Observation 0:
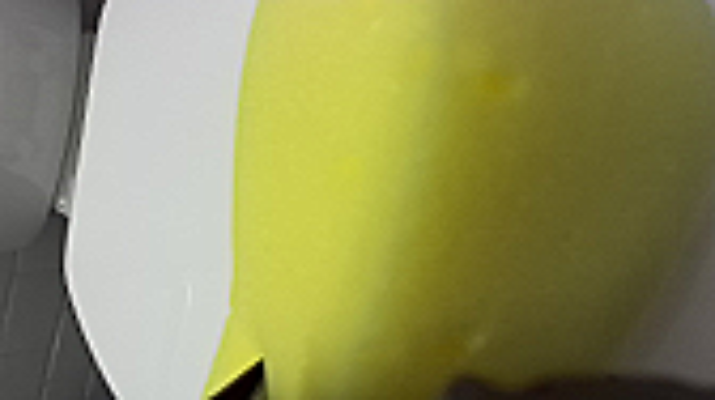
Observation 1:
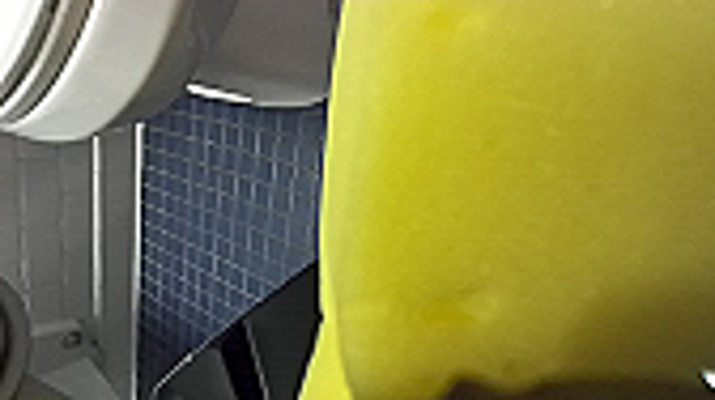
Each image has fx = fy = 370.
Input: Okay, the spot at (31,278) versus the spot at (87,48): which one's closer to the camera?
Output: The spot at (87,48)
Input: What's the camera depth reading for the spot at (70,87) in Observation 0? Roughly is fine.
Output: 33 centimetres
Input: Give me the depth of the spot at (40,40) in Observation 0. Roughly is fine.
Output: 32 centimetres
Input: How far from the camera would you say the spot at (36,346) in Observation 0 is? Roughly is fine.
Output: 66 centimetres
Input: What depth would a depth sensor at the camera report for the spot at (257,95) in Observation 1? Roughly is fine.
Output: 65 centimetres
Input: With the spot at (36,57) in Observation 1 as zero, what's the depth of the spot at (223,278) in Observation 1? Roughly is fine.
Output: 61 centimetres
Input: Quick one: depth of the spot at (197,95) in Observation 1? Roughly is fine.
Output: 84 centimetres
